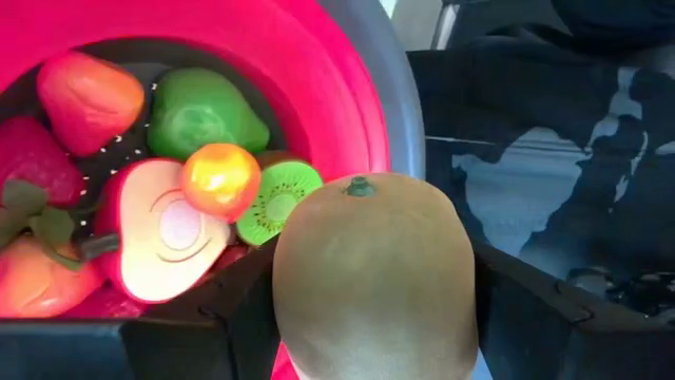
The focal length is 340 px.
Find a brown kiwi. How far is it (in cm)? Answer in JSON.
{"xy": [374, 280], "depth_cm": 7.4}
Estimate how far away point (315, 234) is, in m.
0.080
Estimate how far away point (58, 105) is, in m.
0.112
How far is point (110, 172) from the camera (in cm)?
14.2
